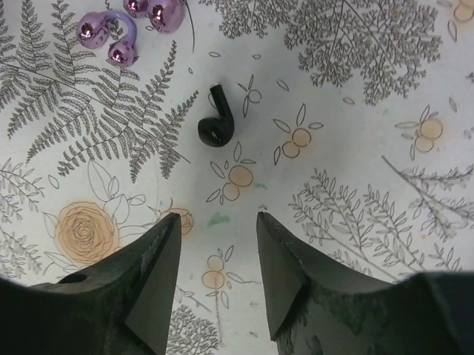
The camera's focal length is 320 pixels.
forward gripper travel left to the black earbud at column 215, row 127 ... 0.040 m
